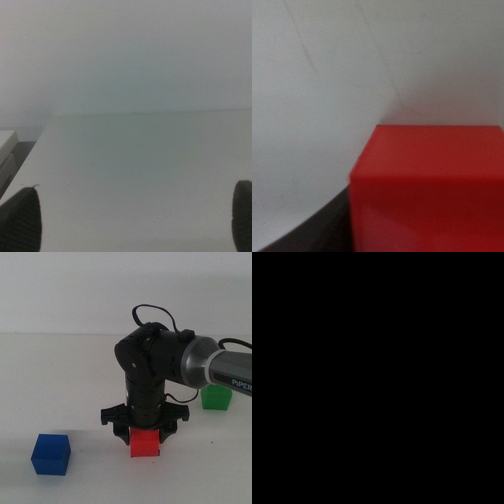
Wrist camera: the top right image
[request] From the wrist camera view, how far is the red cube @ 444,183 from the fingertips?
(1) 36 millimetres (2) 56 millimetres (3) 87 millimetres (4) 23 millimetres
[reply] (1) 36 millimetres
